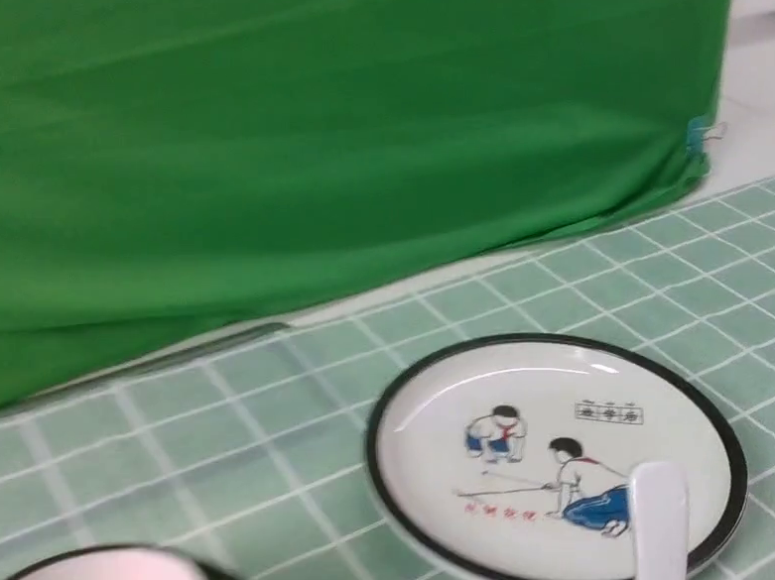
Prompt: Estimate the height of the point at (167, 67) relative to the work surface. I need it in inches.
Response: 6.2

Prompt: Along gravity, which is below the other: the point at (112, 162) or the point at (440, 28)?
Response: point at (112, 162)

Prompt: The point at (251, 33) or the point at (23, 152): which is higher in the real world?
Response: point at (251, 33)

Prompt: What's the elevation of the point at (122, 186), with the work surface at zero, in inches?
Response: 4.0

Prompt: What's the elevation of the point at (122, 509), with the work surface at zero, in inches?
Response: 0.0

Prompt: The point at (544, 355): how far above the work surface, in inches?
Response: 0.7

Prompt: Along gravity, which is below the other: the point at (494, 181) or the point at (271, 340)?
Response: point at (271, 340)

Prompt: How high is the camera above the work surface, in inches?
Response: 12.9

